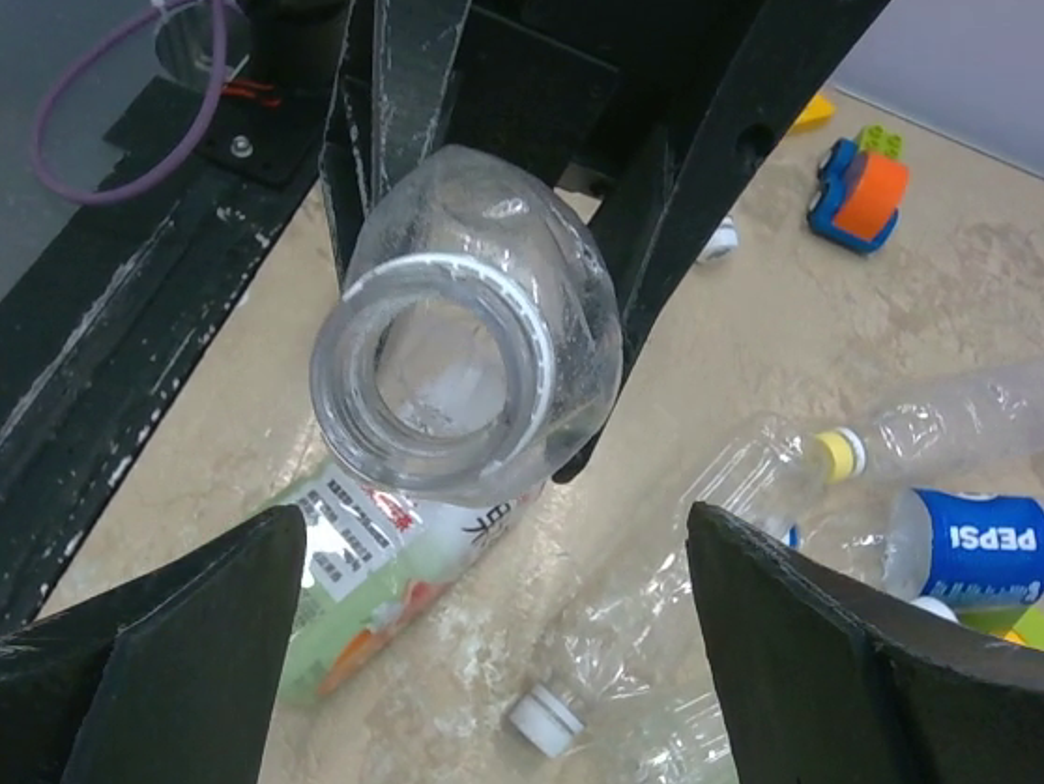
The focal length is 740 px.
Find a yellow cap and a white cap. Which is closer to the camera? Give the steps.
Yellow cap: pixel (846, 461), depth ≈ 42.5 cm
White cap: pixel (537, 715), depth ≈ 35.2 cm
Comparison: 35.2 < 42.5
Closer to the camera: white cap
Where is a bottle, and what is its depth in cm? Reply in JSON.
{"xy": [468, 354], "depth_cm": 9.4}
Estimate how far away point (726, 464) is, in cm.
38.1
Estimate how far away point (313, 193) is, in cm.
48.3
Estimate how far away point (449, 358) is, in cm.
9.4
